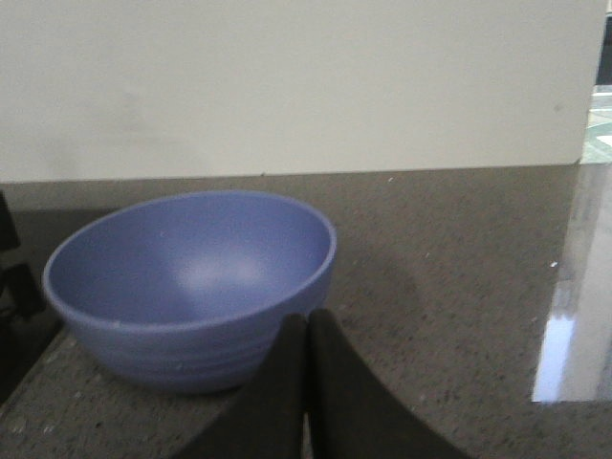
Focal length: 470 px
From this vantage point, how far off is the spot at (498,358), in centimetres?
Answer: 26.8 cm, roughly.
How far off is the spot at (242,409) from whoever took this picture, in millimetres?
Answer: It's about 73 mm away.
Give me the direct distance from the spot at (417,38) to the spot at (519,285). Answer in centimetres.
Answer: About 29.7 cm.
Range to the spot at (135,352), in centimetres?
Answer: 19.6 cm, roughly.
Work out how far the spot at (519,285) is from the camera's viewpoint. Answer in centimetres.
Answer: 33.3 cm from the camera.
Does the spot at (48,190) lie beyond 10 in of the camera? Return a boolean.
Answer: true
